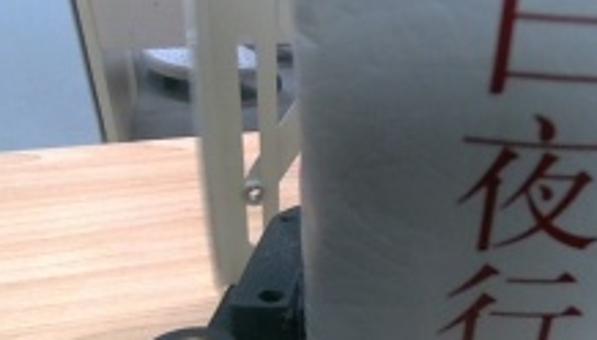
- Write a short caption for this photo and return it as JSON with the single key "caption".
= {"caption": "A white surface with red Chinese characters close to the camera, beside a wooden tabletop"}
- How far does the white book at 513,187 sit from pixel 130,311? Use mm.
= 241
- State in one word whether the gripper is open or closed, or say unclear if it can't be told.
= Unclear
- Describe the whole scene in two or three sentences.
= A white item printed with large dark red Chinese characters fills the right side of the view. To its left are a black part and a pale slotted frame with a small metal screw, in front of a light wood-grain surface. Blurry grey and blue-grey shapes are visible in the background.
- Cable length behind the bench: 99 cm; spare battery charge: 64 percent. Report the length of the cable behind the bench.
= 99 cm
